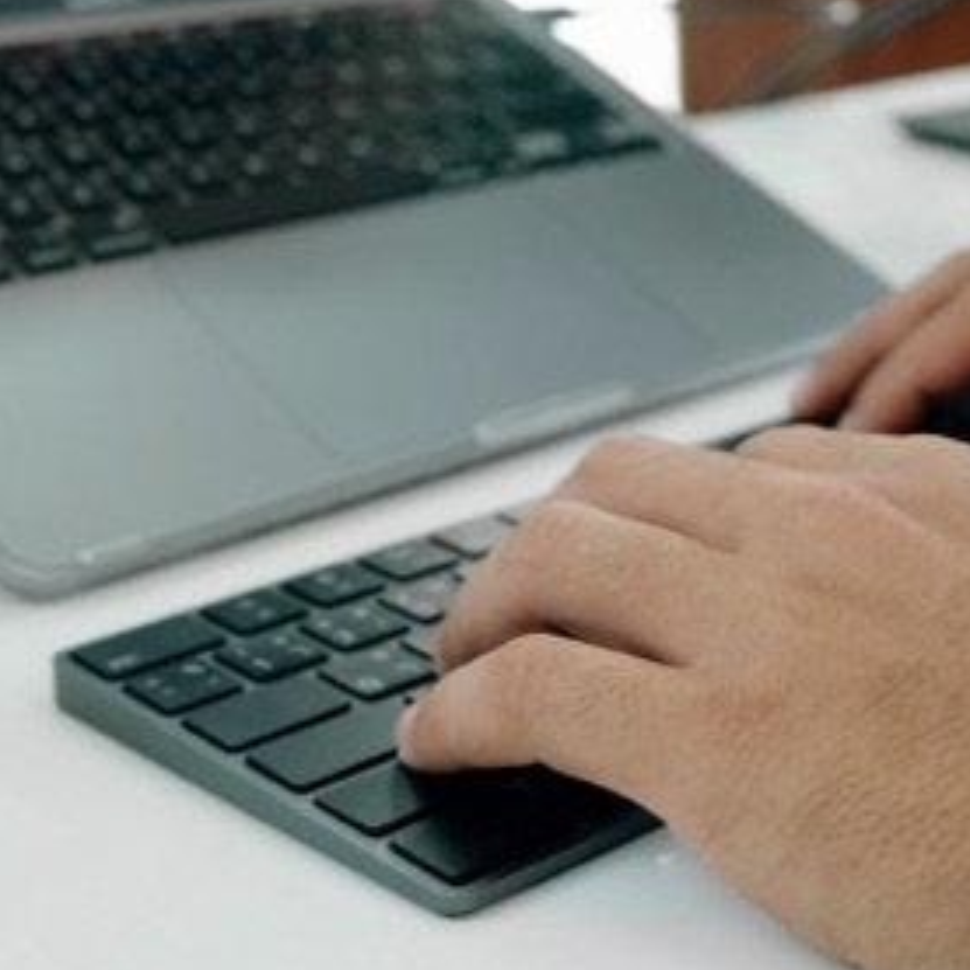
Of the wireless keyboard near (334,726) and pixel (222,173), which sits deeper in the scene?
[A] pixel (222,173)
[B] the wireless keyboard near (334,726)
[A]
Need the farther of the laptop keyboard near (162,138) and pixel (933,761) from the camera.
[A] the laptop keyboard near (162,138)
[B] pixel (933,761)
[A]
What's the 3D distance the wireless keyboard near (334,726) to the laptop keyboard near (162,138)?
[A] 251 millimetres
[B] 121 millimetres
[A]
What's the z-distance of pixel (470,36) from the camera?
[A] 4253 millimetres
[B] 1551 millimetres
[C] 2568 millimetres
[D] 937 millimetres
[D]
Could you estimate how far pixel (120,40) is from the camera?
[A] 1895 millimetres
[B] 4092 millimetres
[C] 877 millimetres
[C]
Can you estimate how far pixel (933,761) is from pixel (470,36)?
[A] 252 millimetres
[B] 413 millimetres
[B]
